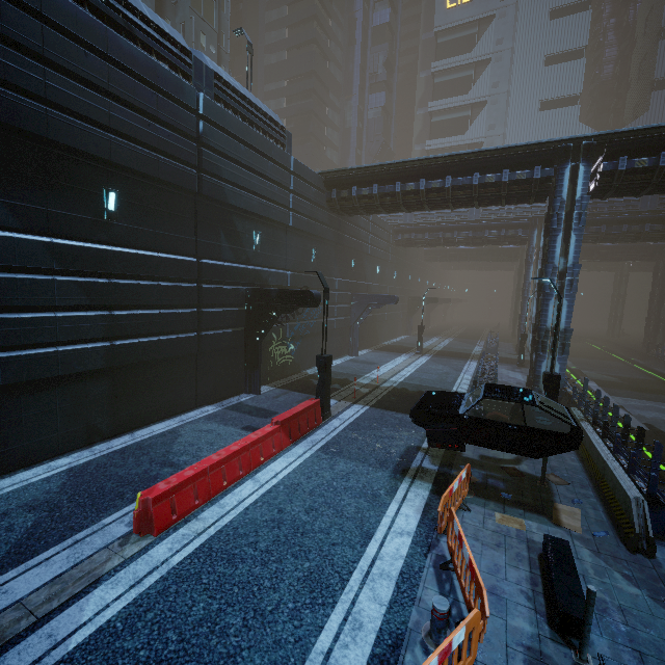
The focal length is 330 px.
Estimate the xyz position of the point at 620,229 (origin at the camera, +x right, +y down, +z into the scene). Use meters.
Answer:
(22.59, -8.10, 26.05)

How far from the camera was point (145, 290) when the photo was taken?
1087 cm

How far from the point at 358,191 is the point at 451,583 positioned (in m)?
18.9

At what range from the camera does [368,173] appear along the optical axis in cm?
1920

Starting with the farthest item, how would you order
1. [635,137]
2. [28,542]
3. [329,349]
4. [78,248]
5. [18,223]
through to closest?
[329,349] > [635,137] > [78,248] > [18,223] > [28,542]

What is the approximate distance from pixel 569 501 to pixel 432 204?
1575cm

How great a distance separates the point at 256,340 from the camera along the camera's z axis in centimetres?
1526

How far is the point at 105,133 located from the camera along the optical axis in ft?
30.8

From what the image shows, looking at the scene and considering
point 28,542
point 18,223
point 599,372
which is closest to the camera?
point 28,542

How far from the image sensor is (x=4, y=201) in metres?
7.79

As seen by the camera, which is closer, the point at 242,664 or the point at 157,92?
the point at 242,664

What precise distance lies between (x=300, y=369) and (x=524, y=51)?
59.6 meters

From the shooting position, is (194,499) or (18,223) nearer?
(194,499)

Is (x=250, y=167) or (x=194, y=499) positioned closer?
(x=194, y=499)

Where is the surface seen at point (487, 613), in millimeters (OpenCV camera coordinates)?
(2015, 3645, 4312)

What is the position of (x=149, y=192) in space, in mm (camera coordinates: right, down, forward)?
(-6003, -4574, 10883)

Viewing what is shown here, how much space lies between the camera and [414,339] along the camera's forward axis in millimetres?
38656

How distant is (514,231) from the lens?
29250 mm

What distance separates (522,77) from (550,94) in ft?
16.0

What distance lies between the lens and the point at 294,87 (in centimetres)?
4681

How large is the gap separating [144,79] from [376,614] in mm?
14675

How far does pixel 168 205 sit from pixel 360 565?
12.0m

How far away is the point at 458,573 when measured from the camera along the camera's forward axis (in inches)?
218
